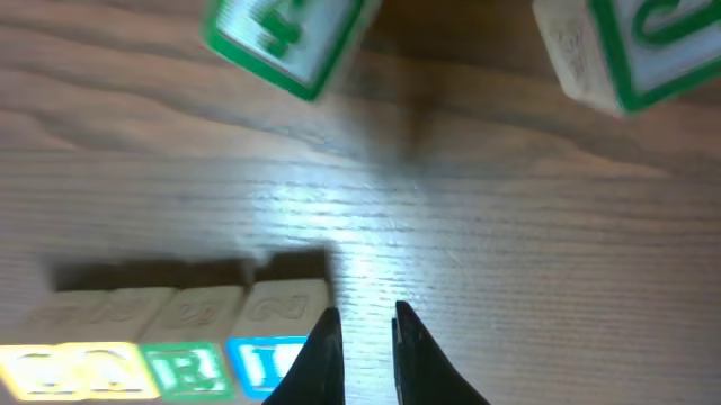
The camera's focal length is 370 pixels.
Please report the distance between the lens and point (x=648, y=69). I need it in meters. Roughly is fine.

0.08 meters

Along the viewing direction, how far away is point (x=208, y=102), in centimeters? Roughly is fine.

12 centimeters

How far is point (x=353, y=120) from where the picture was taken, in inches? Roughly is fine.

5 inches

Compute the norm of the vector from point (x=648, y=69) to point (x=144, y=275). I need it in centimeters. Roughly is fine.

18 centimeters

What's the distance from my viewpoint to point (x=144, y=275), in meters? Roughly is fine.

0.15 meters

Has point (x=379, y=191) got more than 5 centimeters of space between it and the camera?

yes

